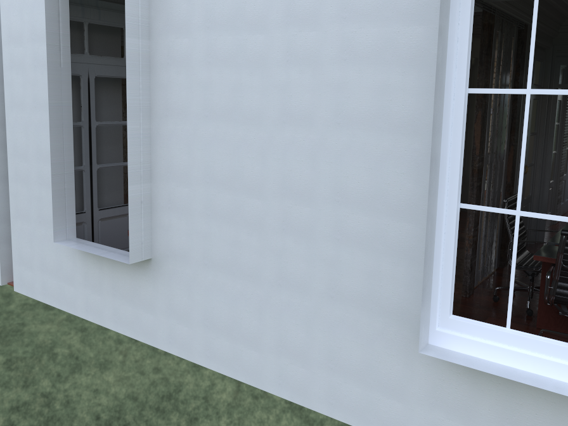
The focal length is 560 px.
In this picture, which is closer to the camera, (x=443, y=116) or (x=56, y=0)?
(x=443, y=116)

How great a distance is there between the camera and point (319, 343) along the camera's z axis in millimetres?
3445

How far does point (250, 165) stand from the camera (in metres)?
3.56

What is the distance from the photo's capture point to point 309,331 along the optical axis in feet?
11.4

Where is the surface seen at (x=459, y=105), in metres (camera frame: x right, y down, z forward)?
(0.83, -0.50, 2.60)

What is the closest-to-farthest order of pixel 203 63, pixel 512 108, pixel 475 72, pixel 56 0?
1. pixel 203 63
2. pixel 56 0
3. pixel 512 108
4. pixel 475 72

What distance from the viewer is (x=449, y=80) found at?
2.59m

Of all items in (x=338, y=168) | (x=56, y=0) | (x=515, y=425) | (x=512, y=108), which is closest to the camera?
(x=515, y=425)

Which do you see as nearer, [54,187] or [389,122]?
[389,122]

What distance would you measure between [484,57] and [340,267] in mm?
2950

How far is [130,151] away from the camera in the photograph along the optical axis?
394cm

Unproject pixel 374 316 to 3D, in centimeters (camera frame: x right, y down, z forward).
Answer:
(51, 58, 319)

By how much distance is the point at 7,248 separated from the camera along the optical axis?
5.66 m

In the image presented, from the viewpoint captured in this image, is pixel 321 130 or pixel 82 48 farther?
pixel 82 48

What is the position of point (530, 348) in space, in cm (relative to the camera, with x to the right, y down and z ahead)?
(113, 62, 258)

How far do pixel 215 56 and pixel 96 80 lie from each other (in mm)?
2804

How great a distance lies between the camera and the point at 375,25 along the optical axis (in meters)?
2.91

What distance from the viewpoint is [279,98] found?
11.0ft

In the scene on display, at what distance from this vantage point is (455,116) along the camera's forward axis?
2.62 m

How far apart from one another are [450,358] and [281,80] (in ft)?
5.90

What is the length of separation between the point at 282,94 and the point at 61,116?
7.01ft

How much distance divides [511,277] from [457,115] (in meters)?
0.80

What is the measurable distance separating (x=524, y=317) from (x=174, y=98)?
11.8 feet
